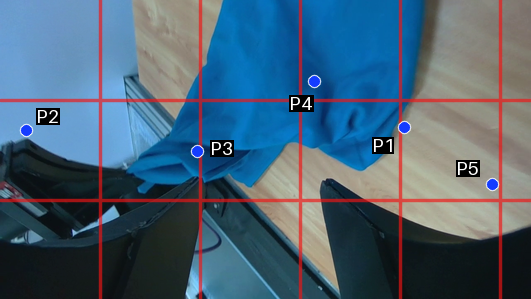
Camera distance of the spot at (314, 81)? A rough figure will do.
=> about 10 in
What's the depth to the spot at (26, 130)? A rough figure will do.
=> about 23 in
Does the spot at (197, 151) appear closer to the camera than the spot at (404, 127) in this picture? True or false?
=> false
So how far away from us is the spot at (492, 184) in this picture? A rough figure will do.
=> about 7 in
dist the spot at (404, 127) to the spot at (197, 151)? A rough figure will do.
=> about 8 in
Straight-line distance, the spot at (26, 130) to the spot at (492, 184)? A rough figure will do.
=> about 31 in
